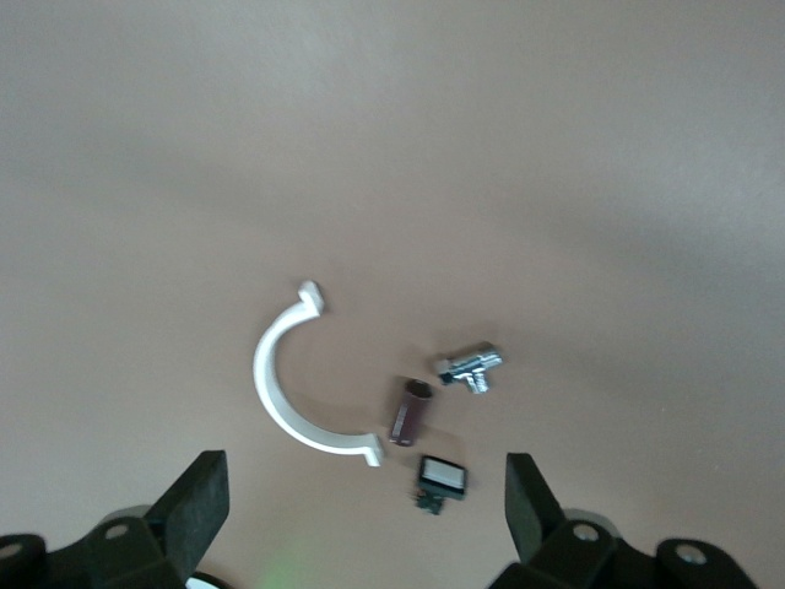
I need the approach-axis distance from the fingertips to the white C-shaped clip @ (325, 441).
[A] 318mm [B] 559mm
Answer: A
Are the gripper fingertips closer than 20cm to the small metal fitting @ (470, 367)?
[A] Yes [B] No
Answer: B
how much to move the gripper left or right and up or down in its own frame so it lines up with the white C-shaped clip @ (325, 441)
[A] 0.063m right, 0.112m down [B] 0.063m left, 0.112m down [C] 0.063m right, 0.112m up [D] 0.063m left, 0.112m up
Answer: B
